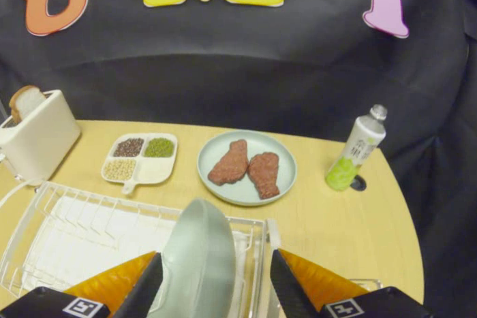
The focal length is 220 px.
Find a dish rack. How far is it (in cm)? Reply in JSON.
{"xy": [82, 231], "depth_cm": 33.1}
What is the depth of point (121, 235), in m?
0.34
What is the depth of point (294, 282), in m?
0.10
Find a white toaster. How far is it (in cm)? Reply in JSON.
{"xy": [39, 134], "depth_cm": 35.1}
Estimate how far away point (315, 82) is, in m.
0.53
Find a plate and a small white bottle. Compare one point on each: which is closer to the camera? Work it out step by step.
Plate: at (239, 193), depth ~ 41.6 cm
Small white bottle: at (369, 132), depth ~ 30.6 cm
Compare the depths: 30.6 < 41.6
Closer: small white bottle
